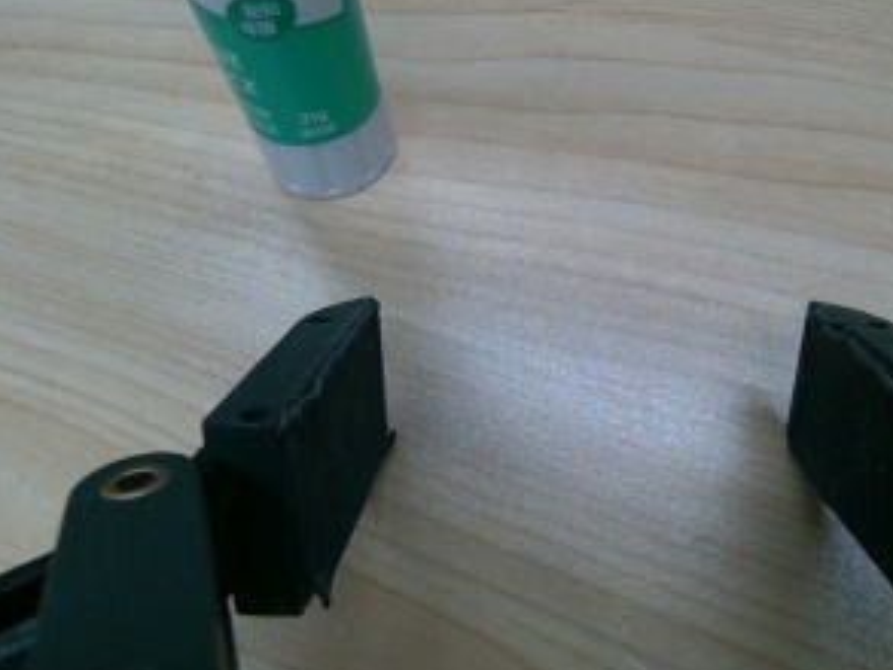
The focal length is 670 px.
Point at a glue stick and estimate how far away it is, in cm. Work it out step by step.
Position in the image: (291, 77)
Opposite edges: (235, 90), (363, 26)
Span in pixels = √((363 − 235)² + (90 − 26)²) = 143 px
Real span ≈ 2.3 cm
Distance = focal length × real span / span in pixels = 670 × 2.3 / 143 = 10.8 cm
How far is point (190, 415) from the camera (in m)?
0.107
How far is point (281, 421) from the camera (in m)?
0.063
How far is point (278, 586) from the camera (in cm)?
6.8
